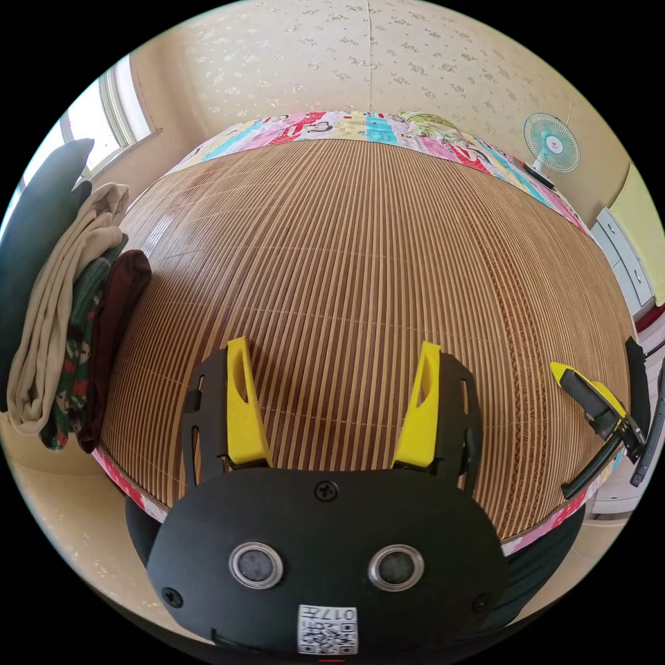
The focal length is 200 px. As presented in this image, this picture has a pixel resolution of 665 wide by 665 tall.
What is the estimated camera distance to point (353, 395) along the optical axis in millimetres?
162

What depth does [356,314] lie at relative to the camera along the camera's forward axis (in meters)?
0.192

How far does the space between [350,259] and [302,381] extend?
0.149 metres

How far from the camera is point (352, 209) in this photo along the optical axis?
0.262 m

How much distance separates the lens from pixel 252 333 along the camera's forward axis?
0.185 metres

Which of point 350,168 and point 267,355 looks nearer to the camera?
point 267,355

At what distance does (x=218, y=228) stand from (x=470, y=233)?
1.380 ft

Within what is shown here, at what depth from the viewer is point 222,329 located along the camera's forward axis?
188 millimetres

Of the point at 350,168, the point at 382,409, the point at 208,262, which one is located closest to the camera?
the point at 382,409

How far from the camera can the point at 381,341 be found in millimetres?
181

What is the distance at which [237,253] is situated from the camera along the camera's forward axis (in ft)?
0.757

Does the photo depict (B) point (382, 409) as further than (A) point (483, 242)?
No

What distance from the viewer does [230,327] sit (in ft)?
0.619

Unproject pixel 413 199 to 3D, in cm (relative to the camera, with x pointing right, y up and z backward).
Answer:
(13.9, 25.1, -28.3)

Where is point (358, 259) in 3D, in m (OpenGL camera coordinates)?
(0.027, 0.094, -0.220)

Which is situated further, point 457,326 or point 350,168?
point 350,168

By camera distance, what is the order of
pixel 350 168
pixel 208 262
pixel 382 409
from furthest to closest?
pixel 350 168 → pixel 208 262 → pixel 382 409

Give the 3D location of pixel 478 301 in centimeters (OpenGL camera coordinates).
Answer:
(17.5, 4.6, -20.1)

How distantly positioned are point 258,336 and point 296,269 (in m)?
0.088

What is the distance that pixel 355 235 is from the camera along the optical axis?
23.7 centimetres

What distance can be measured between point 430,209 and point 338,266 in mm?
221

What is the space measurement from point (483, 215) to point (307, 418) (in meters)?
0.468

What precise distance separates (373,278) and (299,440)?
6.99 inches
